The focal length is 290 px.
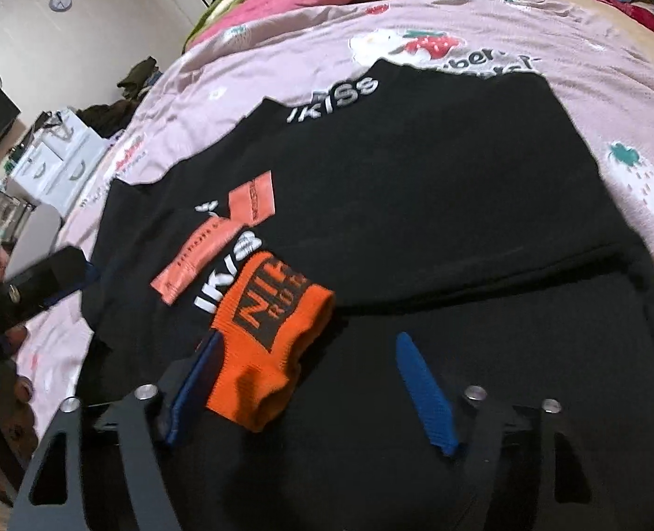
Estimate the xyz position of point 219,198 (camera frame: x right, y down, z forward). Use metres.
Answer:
(-0.090, -0.056, 0.226)

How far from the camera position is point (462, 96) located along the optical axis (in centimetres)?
17.4

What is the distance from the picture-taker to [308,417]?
0.117m

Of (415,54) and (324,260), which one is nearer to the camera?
(324,260)

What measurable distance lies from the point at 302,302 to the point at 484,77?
0.234 meters

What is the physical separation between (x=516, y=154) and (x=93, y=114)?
2051 millimetres

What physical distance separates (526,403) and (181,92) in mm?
724

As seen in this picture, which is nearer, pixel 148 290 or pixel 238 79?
pixel 148 290

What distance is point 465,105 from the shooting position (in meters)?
0.167

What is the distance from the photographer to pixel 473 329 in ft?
0.358

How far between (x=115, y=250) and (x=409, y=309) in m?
0.293

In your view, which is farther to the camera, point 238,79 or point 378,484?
point 238,79

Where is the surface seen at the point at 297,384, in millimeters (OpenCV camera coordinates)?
(-14, 56, 128)

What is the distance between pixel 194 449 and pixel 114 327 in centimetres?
14.1

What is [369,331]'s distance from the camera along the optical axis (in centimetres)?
12.8

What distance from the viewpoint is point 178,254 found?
187mm

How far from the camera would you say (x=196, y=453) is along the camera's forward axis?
12.0cm

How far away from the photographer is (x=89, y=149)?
1.104 meters

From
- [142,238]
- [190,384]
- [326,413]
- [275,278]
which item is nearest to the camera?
[190,384]

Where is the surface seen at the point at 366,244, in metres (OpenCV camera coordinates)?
(0.021, -0.011, 0.148)

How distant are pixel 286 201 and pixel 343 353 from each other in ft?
0.363

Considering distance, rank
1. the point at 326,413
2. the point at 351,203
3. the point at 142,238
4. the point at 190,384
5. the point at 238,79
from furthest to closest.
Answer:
the point at 238,79, the point at 142,238, the point at 351,203, the point at 326,413, the point at 190,384

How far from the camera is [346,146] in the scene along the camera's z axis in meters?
0.194
